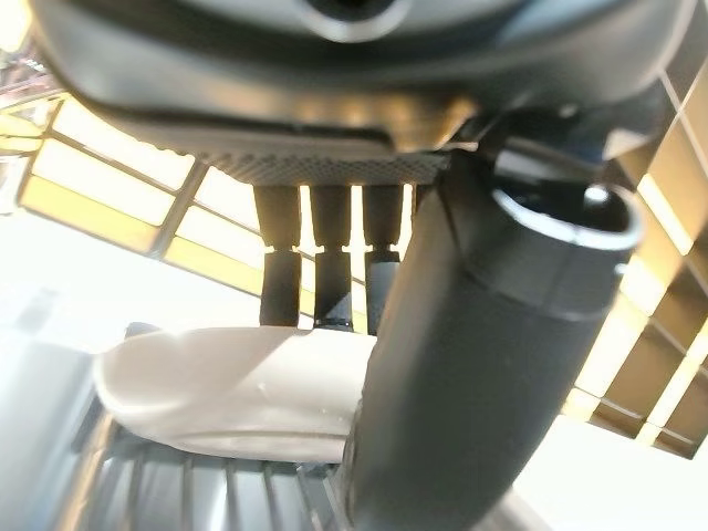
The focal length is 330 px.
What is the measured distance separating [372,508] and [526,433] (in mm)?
40

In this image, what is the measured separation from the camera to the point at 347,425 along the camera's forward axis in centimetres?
9.2

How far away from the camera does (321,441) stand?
0.314 feet

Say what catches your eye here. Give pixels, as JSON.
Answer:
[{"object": "plate", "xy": [221, 387]}]

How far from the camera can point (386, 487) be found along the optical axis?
74 mm

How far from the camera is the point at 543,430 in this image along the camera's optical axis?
0.07 metres

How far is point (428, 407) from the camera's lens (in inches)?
2.50

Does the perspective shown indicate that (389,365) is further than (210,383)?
No

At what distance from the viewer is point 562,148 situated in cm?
5.3

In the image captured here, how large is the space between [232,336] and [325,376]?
0.03 m

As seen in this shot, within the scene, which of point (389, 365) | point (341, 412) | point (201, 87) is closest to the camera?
point (201, 87)

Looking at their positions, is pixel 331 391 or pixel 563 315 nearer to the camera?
pixel 563 315

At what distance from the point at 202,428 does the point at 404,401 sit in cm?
7.0

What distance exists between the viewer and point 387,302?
71mm

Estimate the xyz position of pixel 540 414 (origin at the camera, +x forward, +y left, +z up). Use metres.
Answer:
(0.062, -0.032, -0.025)

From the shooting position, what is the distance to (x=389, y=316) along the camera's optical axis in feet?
0.23

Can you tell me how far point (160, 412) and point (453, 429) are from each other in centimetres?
8.7

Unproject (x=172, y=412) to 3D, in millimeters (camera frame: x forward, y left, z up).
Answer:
(101, 58, -39)
